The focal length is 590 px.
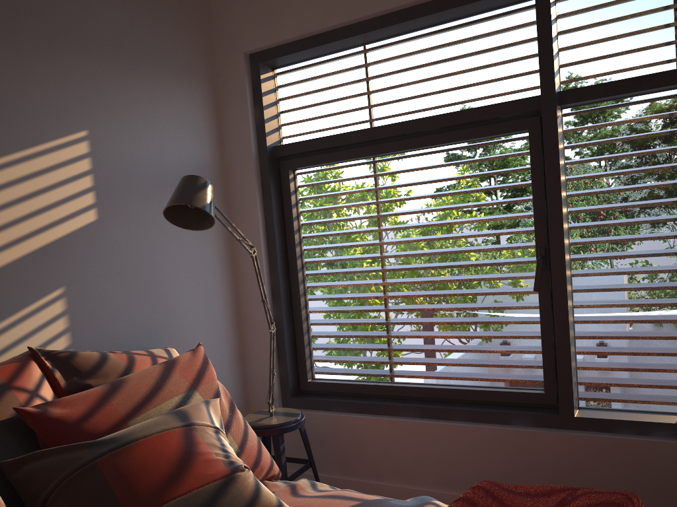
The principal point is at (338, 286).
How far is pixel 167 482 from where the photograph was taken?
150 centimetres

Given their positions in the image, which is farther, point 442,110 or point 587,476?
point 442,110

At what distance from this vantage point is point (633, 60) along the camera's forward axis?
2.38 meters

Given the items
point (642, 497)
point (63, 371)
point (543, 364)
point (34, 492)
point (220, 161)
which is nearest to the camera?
point (34, 492)

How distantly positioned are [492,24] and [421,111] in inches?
19.1

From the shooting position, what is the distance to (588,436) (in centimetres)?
245

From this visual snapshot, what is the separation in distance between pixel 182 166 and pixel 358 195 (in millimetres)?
900

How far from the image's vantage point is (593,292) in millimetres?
2544

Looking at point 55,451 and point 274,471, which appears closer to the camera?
point 55,451

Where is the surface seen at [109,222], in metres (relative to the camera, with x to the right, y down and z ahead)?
(-0.99, -0.27, 2.54)

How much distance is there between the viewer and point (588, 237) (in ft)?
8.31

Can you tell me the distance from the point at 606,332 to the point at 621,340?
0.07 m

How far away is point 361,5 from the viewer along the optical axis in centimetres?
274

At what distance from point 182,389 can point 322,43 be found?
1863 mm

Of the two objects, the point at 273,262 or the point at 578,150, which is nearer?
the point at 578,150

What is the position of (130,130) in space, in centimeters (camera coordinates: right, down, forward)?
(-95, -71, 266)

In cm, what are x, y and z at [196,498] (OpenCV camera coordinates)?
(-36, 54, 148)

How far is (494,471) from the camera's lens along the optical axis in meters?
2.66

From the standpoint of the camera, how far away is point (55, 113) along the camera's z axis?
2.34 meters

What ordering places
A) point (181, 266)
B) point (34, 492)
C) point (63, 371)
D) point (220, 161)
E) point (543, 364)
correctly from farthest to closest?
point (220, 161), point (181, 266), point (543, 364), point (63, 371), point (34, 492)

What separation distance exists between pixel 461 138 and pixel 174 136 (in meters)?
1.39

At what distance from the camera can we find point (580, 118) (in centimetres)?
250

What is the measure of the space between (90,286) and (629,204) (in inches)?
89.5
